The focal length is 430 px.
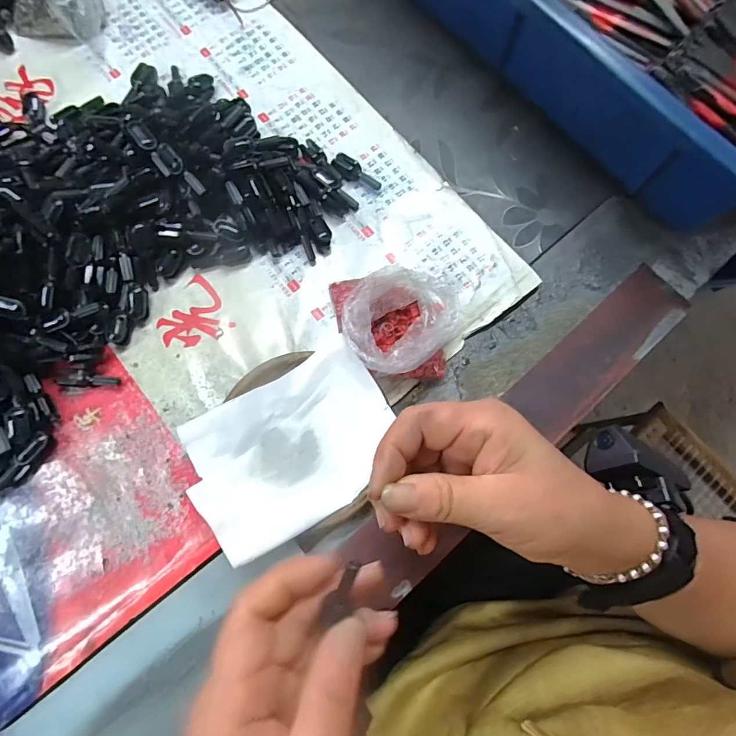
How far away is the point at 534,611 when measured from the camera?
34.1cm

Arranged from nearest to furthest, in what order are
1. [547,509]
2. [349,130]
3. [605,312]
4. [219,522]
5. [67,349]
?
[547,509] → [219,522] → [67,349] → [605,312] → [349,130]

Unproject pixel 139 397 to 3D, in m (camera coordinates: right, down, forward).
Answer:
(-0.159, 0.021, 0.299)

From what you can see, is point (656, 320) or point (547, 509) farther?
point (656, 320)

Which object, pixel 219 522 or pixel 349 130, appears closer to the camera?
pixel 219 522

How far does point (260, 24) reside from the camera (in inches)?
14.67

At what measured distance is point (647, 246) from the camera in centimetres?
32.9

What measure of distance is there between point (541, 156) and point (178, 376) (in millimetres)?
331

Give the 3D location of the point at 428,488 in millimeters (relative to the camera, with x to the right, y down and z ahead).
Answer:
(28, 56, 200)

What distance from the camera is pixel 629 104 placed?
0.287 meters

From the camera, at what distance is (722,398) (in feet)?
3.228

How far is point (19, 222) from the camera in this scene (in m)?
0.278

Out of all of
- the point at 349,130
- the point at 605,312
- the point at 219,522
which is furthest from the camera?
the point at 349,130

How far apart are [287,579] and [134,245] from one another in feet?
0.813

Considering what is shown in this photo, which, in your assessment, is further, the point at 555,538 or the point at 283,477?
the point at 283,477

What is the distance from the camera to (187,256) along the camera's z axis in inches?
12.36

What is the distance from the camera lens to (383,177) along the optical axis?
1.122 ft

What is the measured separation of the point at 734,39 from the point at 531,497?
32.6 cm

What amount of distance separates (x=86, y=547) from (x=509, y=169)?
40.8cm

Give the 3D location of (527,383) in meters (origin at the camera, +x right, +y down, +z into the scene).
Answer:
(0.112, 0.011, 0.302)

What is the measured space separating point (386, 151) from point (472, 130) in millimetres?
76

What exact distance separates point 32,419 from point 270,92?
1.014ft

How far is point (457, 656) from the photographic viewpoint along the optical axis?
0.320 m
